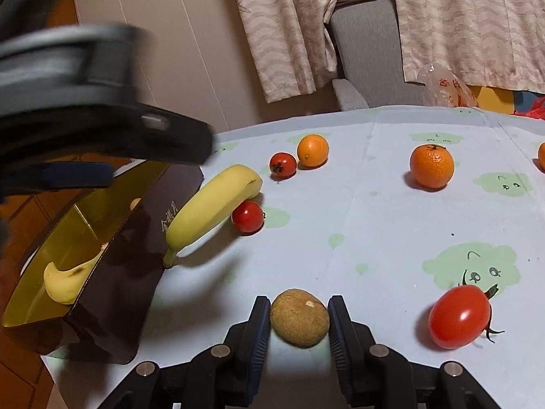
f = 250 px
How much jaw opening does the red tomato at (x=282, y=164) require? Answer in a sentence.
The red tomato at (x=282, y=164) is approximately 1.1 inches in width.

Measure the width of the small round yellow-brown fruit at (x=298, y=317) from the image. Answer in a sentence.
For the small round yellow-brown fruit at (x=298, y=317), the width is 1.2 inches.

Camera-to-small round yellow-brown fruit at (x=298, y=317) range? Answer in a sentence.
The depth of the small round yellow-brown fruit at (x=298, y=317) is 4.3 inches.

